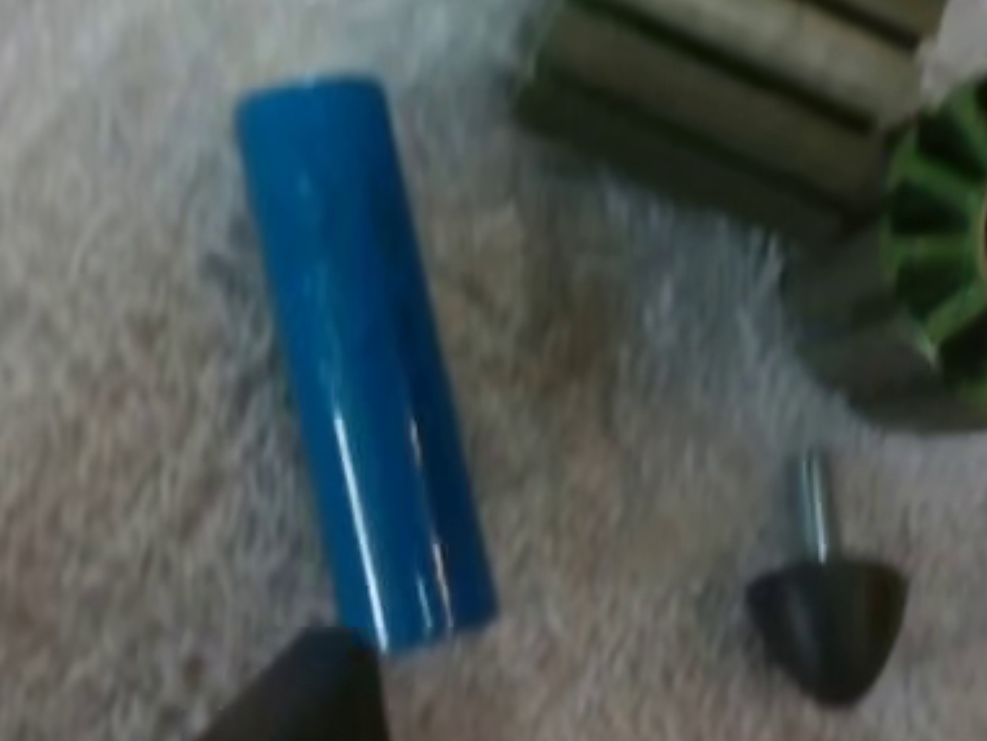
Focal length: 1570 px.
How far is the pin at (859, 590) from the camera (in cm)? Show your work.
True size: about 1.5 cm
Edges: (786, 564), (906, 607)
Size in pixels = sqrt((906 - 786)^2 + (607 - 564)^2) = 127 px
Distance = focal length * true size / size in pixels = 1570 * 1.5 / 127 = 18.5 cm
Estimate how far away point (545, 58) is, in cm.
17.4
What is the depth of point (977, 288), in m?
0.170
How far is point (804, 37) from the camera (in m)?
0.176
